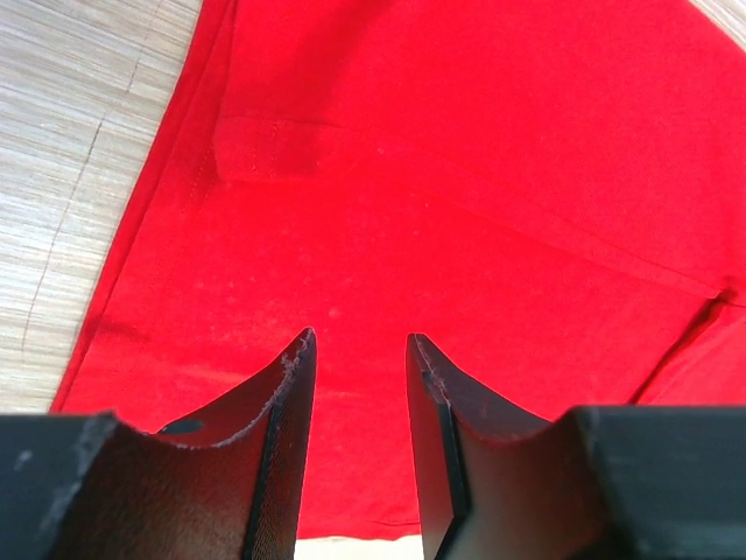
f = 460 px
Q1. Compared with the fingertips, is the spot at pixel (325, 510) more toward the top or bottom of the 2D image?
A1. Bottom

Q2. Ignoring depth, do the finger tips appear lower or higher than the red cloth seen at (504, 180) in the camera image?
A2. Lower

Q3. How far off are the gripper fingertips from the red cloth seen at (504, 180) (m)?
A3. Approx. 0.123 metres

